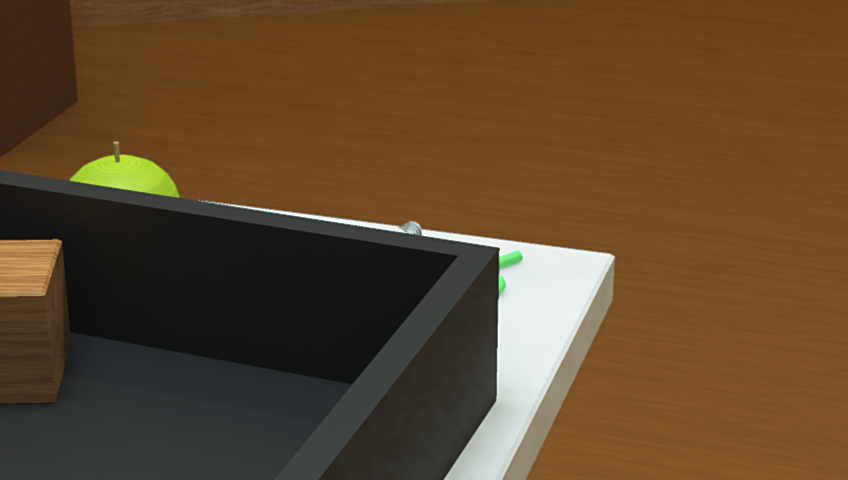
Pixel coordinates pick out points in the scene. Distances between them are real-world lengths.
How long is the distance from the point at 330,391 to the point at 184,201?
0.355 ft

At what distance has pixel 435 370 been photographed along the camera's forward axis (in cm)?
72.0

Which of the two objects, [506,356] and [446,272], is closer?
[446,272]

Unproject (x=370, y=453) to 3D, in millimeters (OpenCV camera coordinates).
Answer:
(-19, 77, 660)

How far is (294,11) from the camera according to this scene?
14.070ft

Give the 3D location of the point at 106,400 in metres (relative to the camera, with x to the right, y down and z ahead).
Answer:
(-0.140, 0.071, 0.806)

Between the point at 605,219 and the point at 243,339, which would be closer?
the point at 243,339

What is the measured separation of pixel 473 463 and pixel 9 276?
217mm

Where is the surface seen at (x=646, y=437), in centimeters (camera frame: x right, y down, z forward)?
(31.0, 27.5, 254.9)

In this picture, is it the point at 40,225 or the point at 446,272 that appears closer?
the point at 446,272

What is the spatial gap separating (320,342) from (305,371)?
1.8 centimetres

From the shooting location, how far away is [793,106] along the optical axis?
3733mm

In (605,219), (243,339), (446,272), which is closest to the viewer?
(446,272)

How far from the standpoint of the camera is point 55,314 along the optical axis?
807 mm

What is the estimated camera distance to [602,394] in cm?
265.9

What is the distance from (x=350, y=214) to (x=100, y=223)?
2.408 metres

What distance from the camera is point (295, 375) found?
2.711 feet

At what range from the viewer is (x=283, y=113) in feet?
12.115

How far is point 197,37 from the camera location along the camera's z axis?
412.7 cm

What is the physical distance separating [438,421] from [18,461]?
177 mm

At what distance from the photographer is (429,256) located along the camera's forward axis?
77.8 centimetres

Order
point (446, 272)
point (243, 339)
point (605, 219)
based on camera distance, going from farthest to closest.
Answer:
point (605, 219), point (243, 339), point (446, 272)

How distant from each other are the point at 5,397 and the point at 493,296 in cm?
21.8
